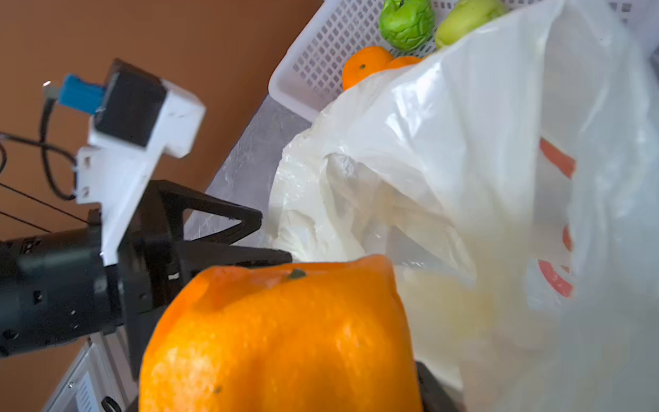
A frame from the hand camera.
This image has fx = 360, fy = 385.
- need distance point column 157, row 222 to point column 101, row 184
(Unit: cm) Format: JSON
- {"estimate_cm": 3.8}
- need distance point column 315, row 349 to point column 332, row 311
(Unit: cm) Format: JSON
- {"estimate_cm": 0.8}
- need distance point column 421, row 124 to point column 324, row 322
(Unit: cm) Format: JSON
- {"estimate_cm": 13.6}
- From the camera's viewpoint, is point column 324, row 322 closer in than point column 157, row 222? Format: JSON
- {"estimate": true}
